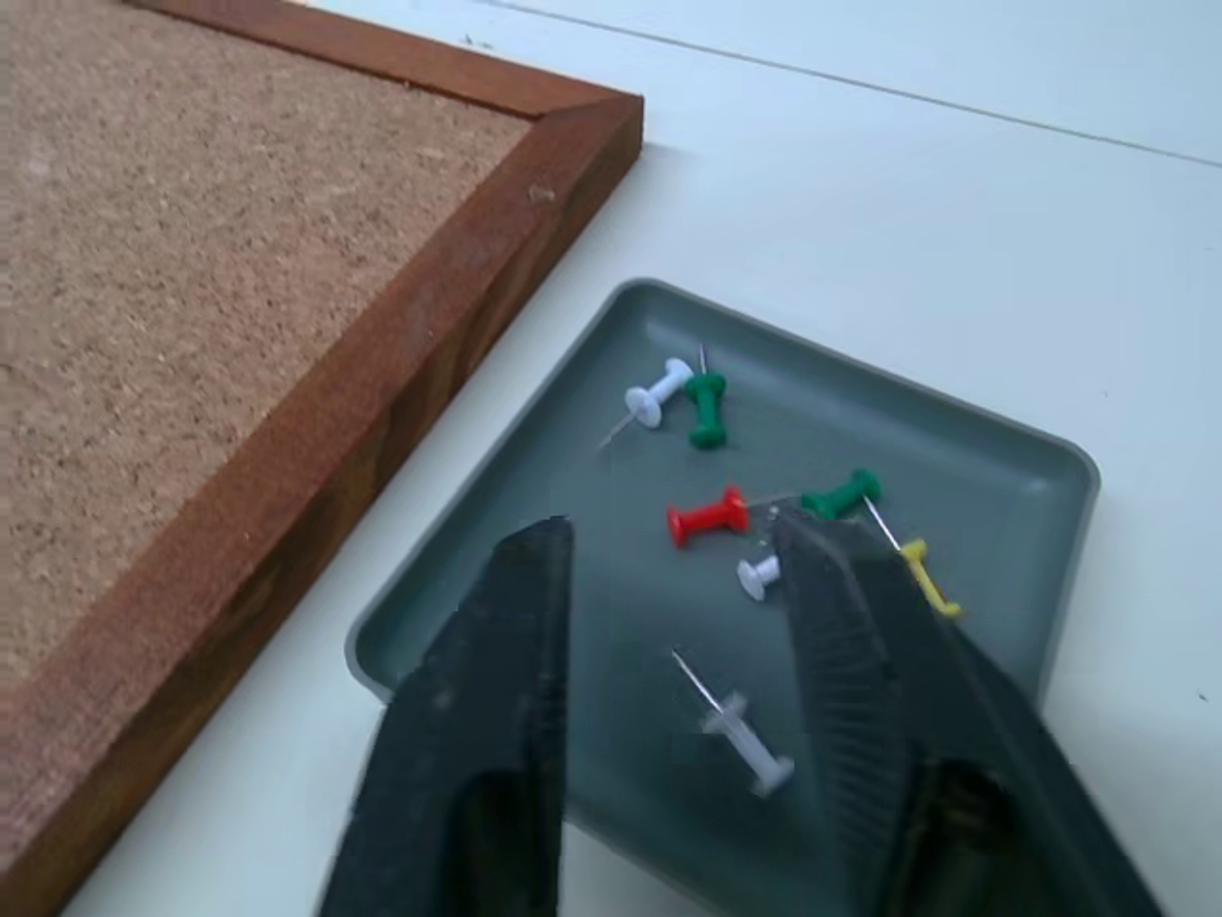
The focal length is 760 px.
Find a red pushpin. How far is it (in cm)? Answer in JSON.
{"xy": [711, 520], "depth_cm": 13.8}
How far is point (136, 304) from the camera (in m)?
0.146
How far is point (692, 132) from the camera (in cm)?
20.9
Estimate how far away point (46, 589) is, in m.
0.113
